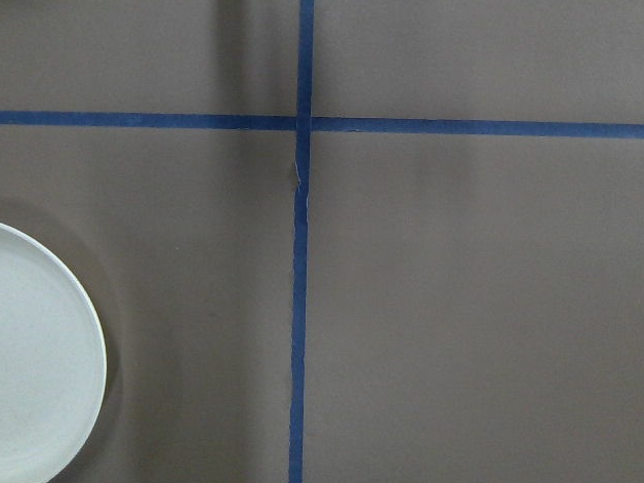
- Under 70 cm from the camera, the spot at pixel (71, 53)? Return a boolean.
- True
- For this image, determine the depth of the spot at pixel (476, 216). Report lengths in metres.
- 0.339 m.
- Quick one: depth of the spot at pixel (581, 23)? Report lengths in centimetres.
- 33.0 cm.
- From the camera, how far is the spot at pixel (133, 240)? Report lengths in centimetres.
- 34.1 cm.
